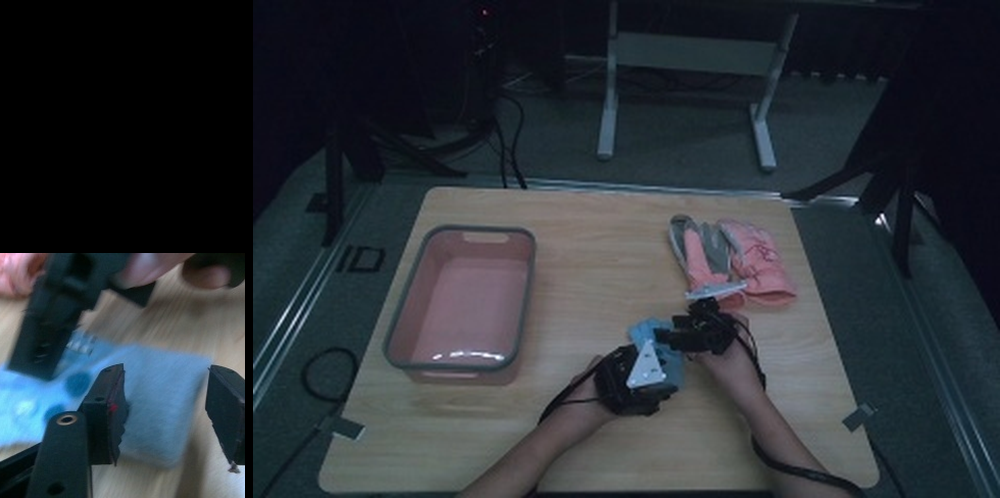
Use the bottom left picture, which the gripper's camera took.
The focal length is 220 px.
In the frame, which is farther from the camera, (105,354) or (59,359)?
(105,354)

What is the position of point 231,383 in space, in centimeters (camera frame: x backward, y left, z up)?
(-7.9, -4.1, -0.3)

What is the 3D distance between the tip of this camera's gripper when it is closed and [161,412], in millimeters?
16

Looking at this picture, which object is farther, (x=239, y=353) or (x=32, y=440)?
(x=239, y=353)

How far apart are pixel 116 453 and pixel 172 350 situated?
9.0 cm

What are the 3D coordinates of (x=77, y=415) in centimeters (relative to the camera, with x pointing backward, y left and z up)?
(-7.4, 1.5, -1.3)

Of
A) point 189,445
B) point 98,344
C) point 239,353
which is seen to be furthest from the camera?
point 98,344

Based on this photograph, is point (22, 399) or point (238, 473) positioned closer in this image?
point (238, 473)

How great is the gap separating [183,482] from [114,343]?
0.102m

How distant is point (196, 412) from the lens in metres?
0.122

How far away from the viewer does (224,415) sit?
3.14 inches

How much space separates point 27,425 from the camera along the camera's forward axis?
0.406 ft

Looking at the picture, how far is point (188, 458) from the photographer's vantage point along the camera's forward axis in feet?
0.362

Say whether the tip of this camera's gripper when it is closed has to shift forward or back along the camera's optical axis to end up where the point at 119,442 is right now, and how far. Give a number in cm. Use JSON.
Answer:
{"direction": "back", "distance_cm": 2.5}

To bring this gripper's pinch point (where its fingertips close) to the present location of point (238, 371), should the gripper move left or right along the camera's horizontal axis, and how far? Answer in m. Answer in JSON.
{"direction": "right", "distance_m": 0.050}

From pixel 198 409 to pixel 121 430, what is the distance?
0.173 ft

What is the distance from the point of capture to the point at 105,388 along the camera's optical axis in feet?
0.275

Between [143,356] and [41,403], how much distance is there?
0.222ft

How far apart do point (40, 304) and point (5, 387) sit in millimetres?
73

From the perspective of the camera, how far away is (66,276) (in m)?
0.093

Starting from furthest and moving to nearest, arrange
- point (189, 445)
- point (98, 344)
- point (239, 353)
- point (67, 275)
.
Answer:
point (98, 344) > point (239, 353) > point (189, 445) > point (67, 275)

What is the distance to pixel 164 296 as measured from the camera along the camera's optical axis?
0.602ft

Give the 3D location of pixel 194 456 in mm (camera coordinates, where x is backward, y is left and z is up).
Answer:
(-110, -37, -42)

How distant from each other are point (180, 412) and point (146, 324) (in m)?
0.079

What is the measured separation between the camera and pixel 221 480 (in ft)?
0.333

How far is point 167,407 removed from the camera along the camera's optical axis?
0.120 m

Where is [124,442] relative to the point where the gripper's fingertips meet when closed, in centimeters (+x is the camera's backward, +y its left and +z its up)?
(-0.1, 2.1, -2.7)
